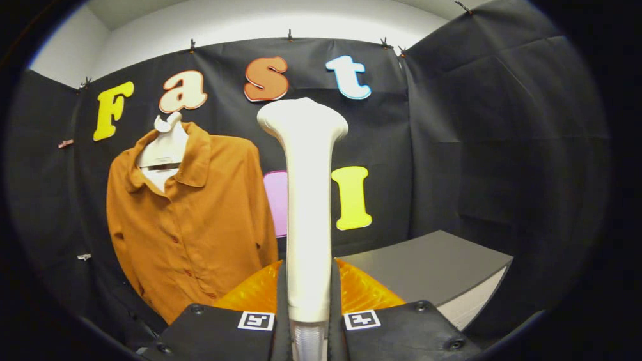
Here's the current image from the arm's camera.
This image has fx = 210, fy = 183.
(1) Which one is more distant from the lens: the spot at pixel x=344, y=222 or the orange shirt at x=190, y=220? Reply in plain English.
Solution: From the camera's viewpoint, the farther of the spot at pixel x=344, y=222 and the orange shirt at x=190, y=220 is the spot at pixel x=344, y=222.
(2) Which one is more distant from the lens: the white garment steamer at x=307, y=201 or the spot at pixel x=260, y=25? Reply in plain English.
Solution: From the camera's viewpoint, the farther of the white garment steamer at x=307, y=201 and the spot at pixel x=260, y=25 is the spot at pixel x=260, y=25.
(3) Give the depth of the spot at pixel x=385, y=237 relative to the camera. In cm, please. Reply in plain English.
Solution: Looking through the camera, the spot at pixel x=385, y=237 is about 95.3 cm away.
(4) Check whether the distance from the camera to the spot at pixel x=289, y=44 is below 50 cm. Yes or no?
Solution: No.
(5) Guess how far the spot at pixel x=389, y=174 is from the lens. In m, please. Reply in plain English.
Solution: In this image, the depth of the spot at pixel x=389, y=174 is roughly 0.937 m.
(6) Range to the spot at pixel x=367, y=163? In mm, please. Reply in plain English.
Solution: From where the picture was taken, the spot at pixel x=367, y=163 is about 909 mm away.
